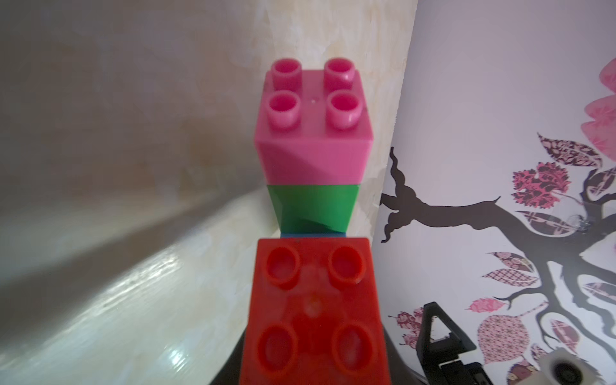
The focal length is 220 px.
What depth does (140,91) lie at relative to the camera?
0.071 metres

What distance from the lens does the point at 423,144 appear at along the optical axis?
510mm

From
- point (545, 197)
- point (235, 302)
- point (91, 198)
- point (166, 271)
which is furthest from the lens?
point (545, 197)

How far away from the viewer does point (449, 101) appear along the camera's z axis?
46.6 centimetres

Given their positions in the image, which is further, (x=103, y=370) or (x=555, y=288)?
(x=555, y=288)

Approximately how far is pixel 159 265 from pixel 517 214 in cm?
61.4

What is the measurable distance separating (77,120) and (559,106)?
616mm

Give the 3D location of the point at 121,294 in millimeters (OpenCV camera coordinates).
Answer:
(-71, 39, 81)

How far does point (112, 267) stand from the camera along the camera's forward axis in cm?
7.7

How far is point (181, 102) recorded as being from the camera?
0.271 feet

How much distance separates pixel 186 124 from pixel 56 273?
0.058 metres

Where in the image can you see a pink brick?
(315,149)

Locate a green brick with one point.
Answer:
(315, 210)

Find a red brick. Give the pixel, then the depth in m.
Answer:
(313, 310), 0.062 m

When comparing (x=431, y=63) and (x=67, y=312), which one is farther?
(x=431, y=63)

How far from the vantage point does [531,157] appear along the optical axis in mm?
419

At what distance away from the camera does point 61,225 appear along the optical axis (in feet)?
0.205

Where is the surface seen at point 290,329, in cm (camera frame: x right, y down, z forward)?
(-0.5, 3.6, 5.7)

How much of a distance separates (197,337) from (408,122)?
54.1 centimetres

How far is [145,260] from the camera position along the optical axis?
0.281ft
